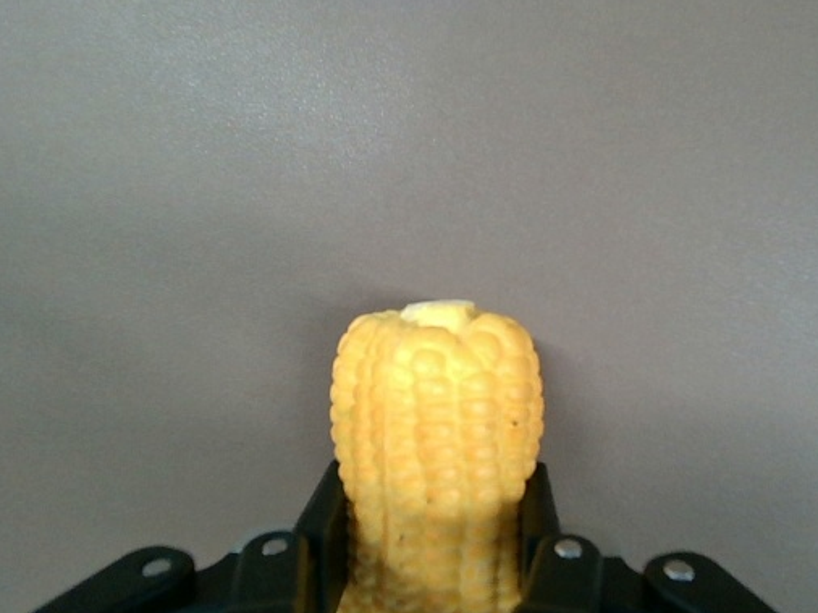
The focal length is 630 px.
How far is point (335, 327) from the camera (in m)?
0.173
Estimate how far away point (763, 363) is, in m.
0.170
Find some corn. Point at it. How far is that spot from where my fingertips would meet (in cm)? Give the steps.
Where the fingertips would meet: at (441, 498), depth ≈ 16.4 cm
Corn: at (437, 388), depth ≈ 13.3 cm
Ahead = object depth - fingertip depth = 13.3 - 16.4 = -3.1 cm
Right of the fingertips ≈ 0.1 cm
Down from the fingertips ≈ -3.5 cm
Total distance = sqrt(ahead^2 + right^2 + down^2) = sqrt((-3.1)^2 + 0.1^2 + (-3.5)^2) = 4.7 cm
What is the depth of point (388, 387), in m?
0.134
